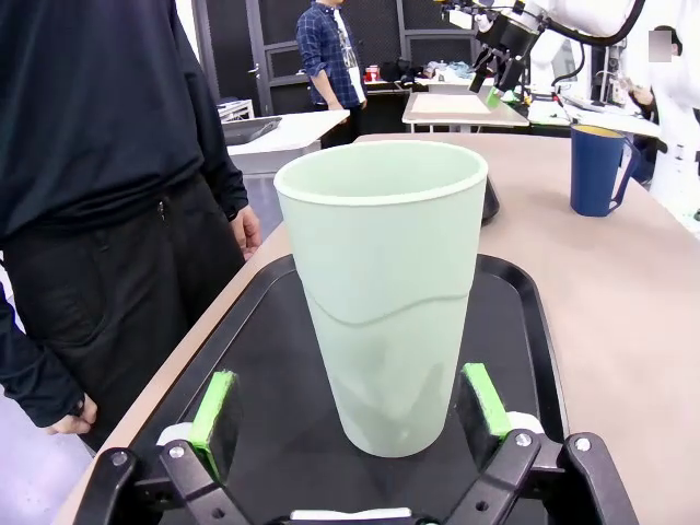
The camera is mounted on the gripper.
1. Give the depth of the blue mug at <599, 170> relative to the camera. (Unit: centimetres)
roughly 43.2 cm
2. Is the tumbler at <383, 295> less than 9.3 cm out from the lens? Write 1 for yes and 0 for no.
0
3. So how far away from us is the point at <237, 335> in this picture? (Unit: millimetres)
roughly 323 mm
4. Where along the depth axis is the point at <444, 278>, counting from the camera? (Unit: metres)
roughly 0.145 m
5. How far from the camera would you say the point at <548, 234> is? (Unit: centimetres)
roughly 43.3 cm
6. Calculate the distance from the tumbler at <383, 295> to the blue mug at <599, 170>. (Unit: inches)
roughly 17.6 in
